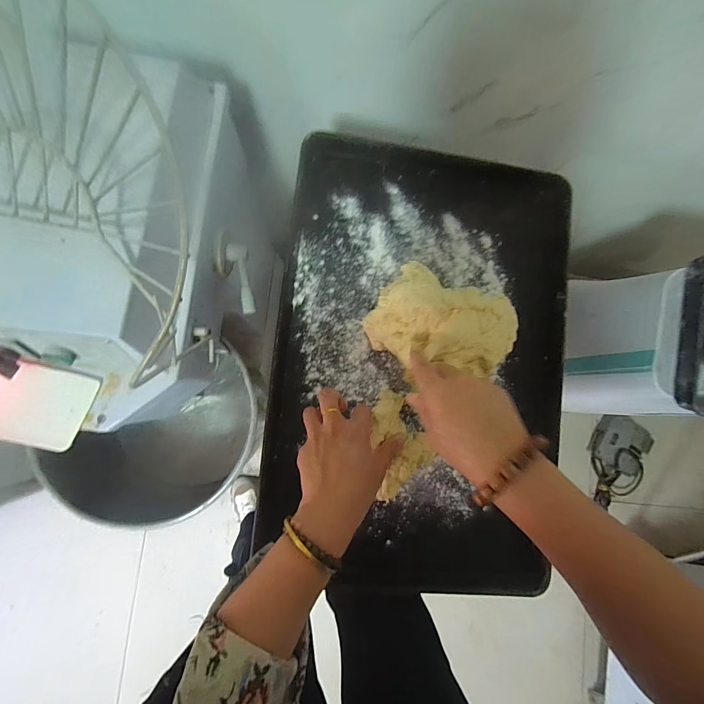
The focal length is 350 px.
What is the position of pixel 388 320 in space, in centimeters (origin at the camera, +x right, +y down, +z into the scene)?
(4.6, -4.0, 44.1)

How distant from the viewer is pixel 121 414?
0.457 metres

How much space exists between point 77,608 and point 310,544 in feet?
4.333

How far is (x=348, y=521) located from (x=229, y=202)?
1.732 feet

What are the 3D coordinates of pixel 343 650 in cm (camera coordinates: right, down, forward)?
(-1.6, 58.1, 66.7)

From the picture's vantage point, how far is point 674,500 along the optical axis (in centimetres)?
131.4

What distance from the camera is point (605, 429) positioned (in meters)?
1.340

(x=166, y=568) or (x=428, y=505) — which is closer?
(x=428, y=505)

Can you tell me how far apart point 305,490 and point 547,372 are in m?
0.382

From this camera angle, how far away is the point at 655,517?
134.3 cm

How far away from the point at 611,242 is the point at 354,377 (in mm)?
1126

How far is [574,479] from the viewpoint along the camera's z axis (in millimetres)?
1390

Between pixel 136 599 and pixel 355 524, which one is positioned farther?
pixel 136 599

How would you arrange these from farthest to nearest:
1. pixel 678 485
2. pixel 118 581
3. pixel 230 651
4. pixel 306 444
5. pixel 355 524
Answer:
pixel 678 485, pixel 118 581, pixel 306 444, pixel 355 524, pixel 230 651

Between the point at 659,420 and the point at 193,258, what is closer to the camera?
the point at 193,258

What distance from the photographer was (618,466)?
1.341 meters

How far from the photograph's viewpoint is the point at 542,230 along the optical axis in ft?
1.740

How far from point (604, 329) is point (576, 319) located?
8.2cm

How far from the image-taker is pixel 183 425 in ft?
3.116

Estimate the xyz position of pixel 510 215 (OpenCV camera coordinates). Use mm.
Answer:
(246, -212, 536)

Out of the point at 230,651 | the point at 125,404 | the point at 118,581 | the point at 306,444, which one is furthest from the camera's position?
the point at 118,581

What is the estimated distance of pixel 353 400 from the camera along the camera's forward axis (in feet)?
1.581

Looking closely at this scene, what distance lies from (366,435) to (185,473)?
2.409 ft
